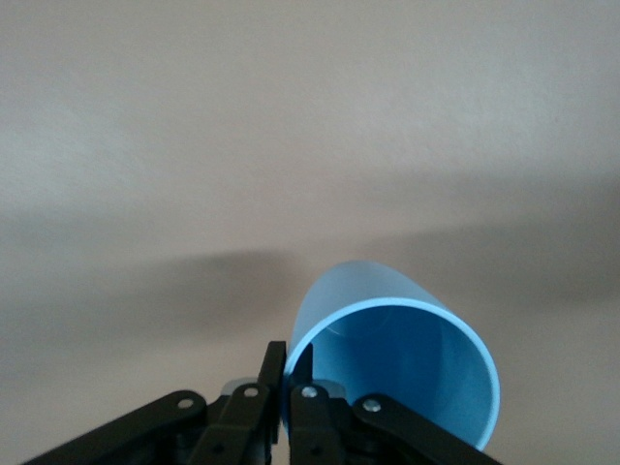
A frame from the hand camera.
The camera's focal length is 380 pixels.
farther one between the blue cup located at (x=406, y=358) and the spot at pixel (x=270, y=178): the spot at pixel (x=270, y=178)
